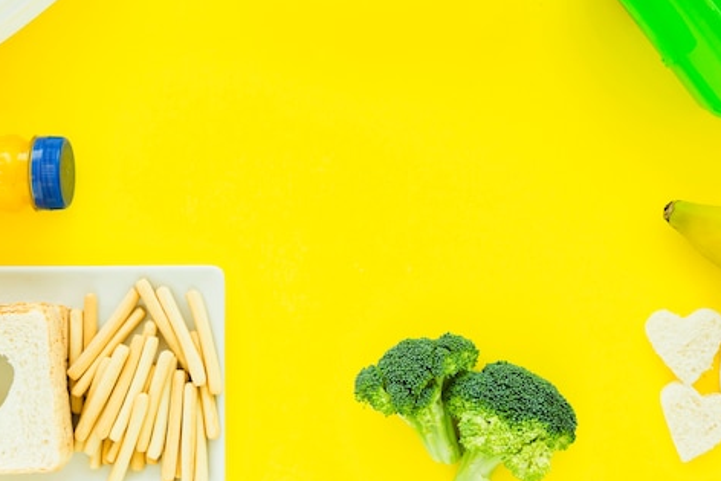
Query: Any idea how wide the broccoli stem near (x=437, y=432) is in m? Tell me briefly.
Result: The width across the broccoli stem near (x=437, y=432) works out to 0.020 metres.
Query: Is the heart-shaped bread piece near (x=686, y=341) small enough across to fit a 0.06 metres opening?
Result: Yes
Query: Width across the broccoli near (x=419, y=388), please. Use m. Tell me briefly.
Result: The estimated width of the broccoli near (x=419, y=388) is 0.067 metres.
